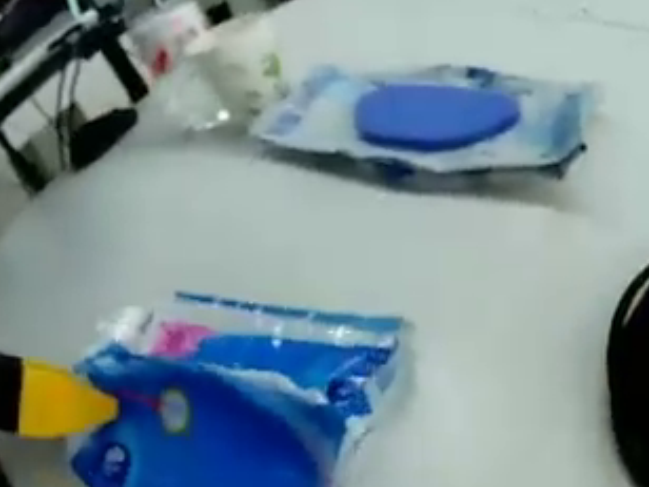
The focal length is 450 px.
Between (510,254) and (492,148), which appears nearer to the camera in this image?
(510,254)

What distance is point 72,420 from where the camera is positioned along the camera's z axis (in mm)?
144

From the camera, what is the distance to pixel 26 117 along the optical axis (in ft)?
4.641

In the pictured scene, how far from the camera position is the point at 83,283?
0.275m

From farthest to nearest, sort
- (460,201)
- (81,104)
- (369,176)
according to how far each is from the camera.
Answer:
(81,104) > (369,176) > (460,201)

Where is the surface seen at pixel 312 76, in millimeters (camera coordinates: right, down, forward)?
(-8, -125, 318)

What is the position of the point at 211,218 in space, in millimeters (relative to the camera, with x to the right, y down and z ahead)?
(-69, -17, 270)

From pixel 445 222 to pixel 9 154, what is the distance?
5.049 feet

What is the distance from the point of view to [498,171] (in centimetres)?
19.9

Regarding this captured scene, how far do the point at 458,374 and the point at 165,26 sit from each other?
1.053 ft

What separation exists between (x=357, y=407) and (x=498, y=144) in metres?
0.161

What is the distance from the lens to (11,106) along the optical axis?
43.3cm

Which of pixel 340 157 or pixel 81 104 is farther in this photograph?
pixel 81 104

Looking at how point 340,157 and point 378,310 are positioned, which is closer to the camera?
point 378,310

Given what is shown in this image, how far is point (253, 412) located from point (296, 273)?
0.282ft

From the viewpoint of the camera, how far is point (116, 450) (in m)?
0.156

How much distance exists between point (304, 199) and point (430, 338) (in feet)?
0.392

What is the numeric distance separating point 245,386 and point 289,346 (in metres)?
0.036

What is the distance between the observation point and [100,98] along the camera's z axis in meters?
1.762

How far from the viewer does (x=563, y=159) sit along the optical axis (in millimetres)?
176

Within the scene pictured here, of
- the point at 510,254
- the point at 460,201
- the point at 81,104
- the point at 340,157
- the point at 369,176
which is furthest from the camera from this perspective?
the point at 81,104

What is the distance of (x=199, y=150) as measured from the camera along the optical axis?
353mm

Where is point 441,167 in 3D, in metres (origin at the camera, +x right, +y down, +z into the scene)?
(0.057, -0.038, 0.212)
